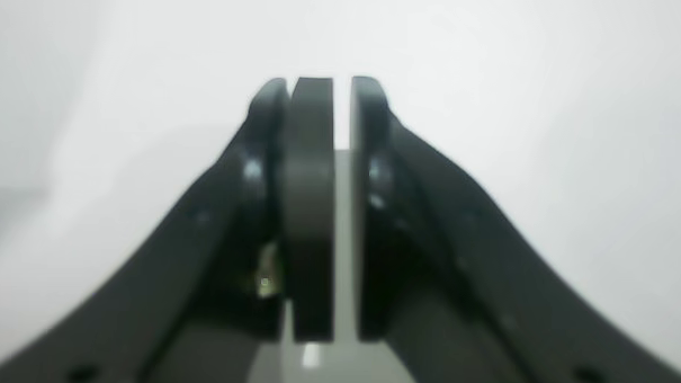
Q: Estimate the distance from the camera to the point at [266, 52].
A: 16.0 cm
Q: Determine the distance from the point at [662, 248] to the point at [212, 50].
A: 12.4 cm
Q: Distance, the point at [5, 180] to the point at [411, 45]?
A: 11.3 cm
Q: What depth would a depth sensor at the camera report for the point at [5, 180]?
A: 16.9 cm
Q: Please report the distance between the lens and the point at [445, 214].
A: 8.1 cm
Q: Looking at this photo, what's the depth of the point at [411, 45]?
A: 15.5 cm
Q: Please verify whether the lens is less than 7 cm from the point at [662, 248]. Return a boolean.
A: false
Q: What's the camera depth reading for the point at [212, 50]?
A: 16.1 cm
